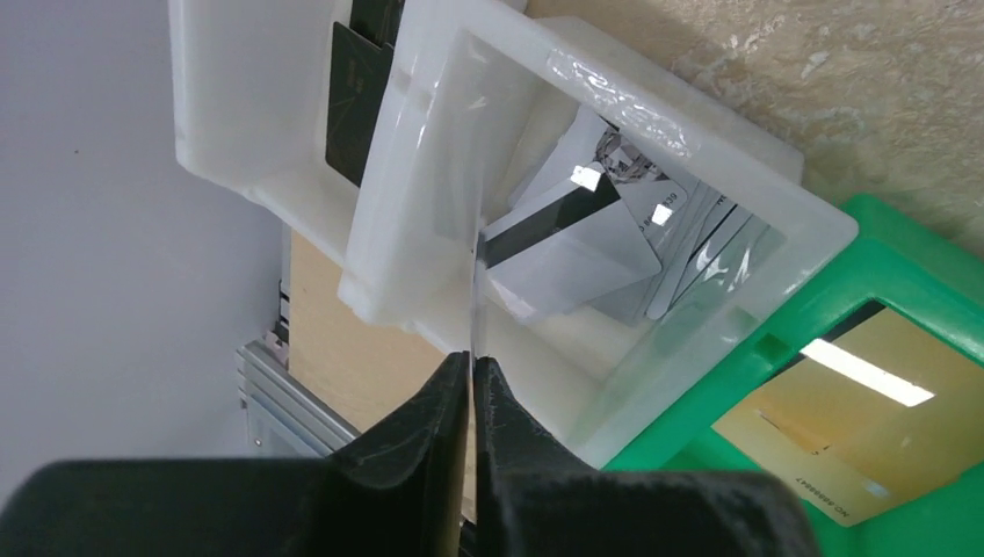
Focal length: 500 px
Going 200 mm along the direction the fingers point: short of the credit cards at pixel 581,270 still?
no
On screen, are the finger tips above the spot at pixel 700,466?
yes
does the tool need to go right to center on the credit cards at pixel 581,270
yes
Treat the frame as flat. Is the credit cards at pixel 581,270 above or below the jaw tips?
above
